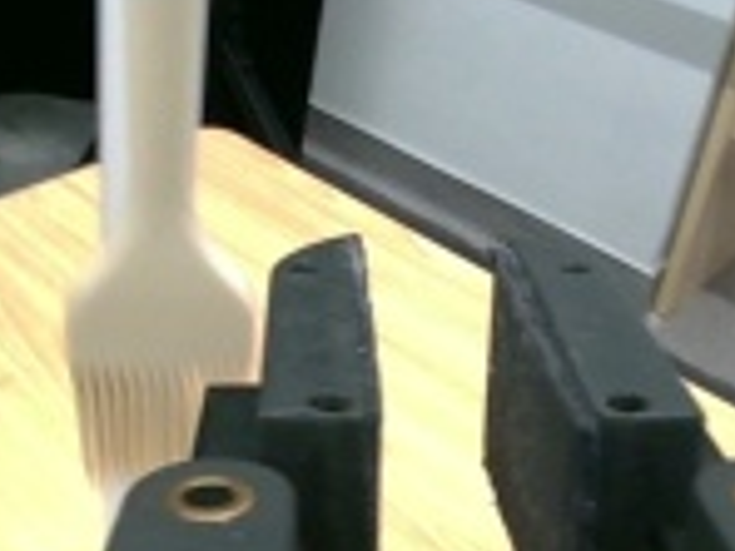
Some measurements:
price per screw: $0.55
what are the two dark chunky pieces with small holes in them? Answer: they're the jaws of the gripper.
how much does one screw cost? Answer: $0.55
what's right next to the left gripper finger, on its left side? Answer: a pale pastry brush
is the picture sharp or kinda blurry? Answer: it's pretty blurry and low-res, with soft edges all over.
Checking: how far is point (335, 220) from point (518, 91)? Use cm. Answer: About 112.5 cm.
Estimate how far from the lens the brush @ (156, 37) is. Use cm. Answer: About 18.3 cm.
